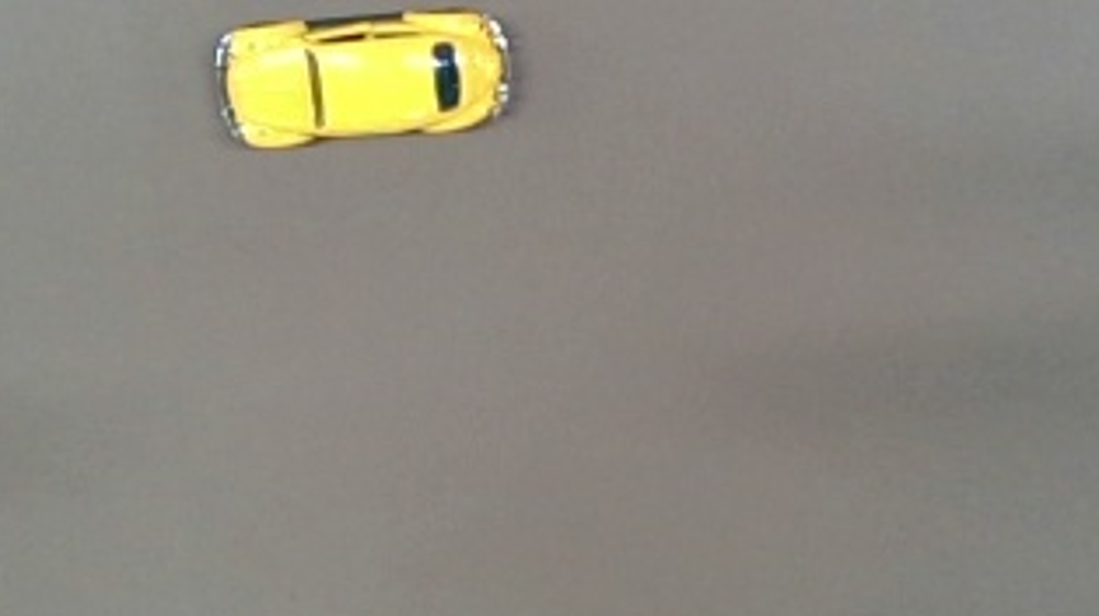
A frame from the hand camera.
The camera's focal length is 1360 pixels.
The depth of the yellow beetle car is 0.505 m.
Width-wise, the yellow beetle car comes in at 0.044 m.
